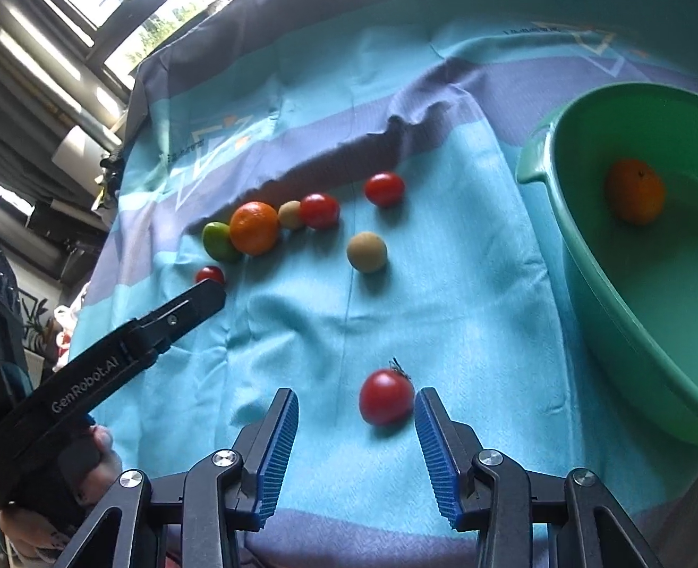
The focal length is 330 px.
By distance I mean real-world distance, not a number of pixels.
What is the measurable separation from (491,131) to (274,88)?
1.316 ft

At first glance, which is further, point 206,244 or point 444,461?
point 206,244

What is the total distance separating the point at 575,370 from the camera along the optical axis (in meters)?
0.103

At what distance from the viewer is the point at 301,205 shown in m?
0.252

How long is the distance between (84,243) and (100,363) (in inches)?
57.02

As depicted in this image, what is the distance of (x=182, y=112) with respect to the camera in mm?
507

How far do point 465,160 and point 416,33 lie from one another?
34.7 centimetres

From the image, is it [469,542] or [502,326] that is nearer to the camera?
[469,542]

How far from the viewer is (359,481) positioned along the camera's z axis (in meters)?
0.134

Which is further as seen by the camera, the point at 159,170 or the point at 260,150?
the point at 159,170

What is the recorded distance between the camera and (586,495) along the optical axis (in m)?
0.052

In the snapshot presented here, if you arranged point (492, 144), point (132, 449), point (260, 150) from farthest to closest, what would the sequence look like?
point (260, 150) > point (132, 449) > point (492, 144)

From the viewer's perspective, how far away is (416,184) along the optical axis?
0.772 ft

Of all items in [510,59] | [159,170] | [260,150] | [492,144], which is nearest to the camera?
[492,144]

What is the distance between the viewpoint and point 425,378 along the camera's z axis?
0.166 metres

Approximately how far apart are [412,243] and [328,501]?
0.542 ft

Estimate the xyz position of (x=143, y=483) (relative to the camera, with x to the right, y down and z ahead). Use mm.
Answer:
(-52, 48, 58)

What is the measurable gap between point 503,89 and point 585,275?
10.61 inches

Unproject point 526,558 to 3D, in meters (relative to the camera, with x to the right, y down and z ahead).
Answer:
(0.034, 0.052, 0.039)

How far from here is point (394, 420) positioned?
15.3 centimetres

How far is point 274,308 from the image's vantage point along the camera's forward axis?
0.237 m

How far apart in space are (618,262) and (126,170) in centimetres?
73.9

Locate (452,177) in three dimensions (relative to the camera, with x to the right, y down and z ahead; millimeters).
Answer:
(71, -74, 211)
